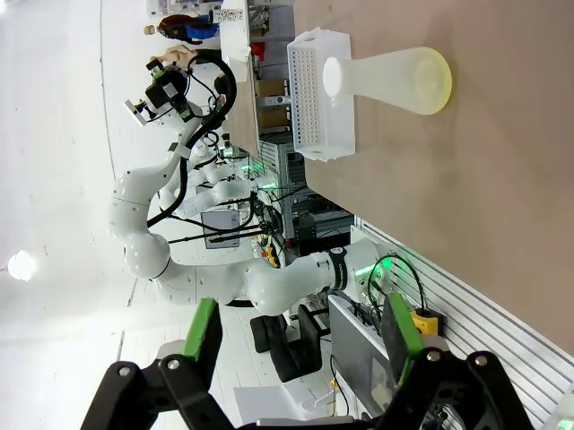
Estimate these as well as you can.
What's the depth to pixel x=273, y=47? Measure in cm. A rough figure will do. 337 cm
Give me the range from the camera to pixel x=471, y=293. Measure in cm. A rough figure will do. 59 cm
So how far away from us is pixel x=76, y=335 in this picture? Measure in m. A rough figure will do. 2.71 m
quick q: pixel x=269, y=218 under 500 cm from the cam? yes
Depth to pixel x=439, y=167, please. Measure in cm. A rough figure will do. 46 cm
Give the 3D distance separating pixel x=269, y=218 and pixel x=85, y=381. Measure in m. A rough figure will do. 2.15 m
